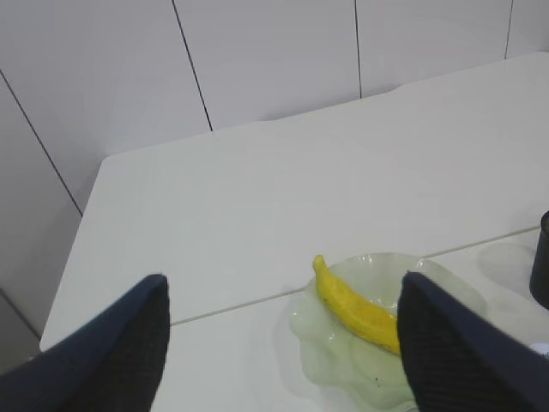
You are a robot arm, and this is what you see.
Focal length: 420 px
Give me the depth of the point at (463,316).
9.2 cm

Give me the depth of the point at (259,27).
96.2 cm

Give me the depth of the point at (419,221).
67.8 cm

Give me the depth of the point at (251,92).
105.3 cm

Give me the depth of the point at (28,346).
139.8 cm

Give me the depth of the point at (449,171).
76.9 cm

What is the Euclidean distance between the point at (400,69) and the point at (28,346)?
142.8 cm

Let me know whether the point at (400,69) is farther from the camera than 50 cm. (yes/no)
Yes

